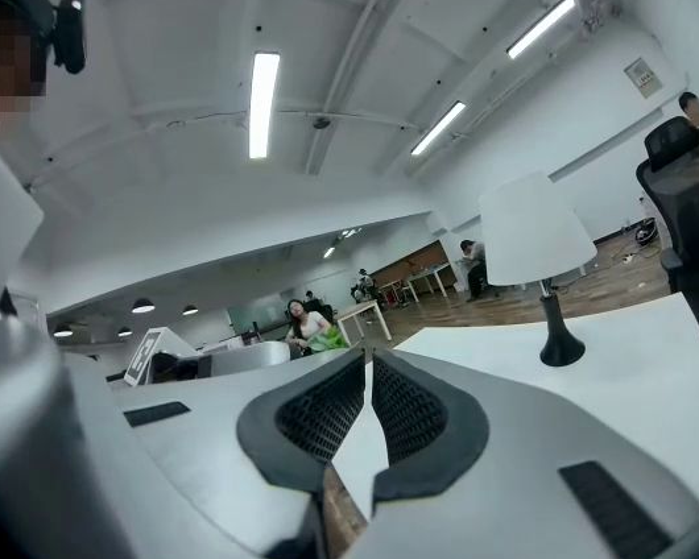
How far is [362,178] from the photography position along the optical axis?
12.856 ft

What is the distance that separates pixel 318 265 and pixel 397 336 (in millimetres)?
3388

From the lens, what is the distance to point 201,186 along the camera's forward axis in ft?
9.074

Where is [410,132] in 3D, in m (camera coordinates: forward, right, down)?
(2.949, 1.087, -2.671)

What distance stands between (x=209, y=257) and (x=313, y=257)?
3392 mm

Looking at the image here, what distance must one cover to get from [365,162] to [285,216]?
209.5 centimetres

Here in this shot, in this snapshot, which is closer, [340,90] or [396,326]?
[340,90]

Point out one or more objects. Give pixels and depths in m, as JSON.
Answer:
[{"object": "lamp", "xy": [540, 245], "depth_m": 0.221}]

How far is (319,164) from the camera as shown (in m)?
3.237

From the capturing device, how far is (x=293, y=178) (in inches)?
132.80

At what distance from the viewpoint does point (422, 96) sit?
228.9cm

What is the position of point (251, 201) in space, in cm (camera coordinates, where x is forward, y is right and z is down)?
(307.7, -168.9, -128.4)

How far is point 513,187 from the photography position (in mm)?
253

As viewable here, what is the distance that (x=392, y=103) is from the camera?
2363mm

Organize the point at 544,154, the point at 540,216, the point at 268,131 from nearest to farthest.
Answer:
the point at 540,216
the point at 268,131
the point at 544,154

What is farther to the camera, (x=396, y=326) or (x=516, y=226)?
(x=396, y=326)

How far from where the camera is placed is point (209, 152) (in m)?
2.305

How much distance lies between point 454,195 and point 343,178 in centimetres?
256.0
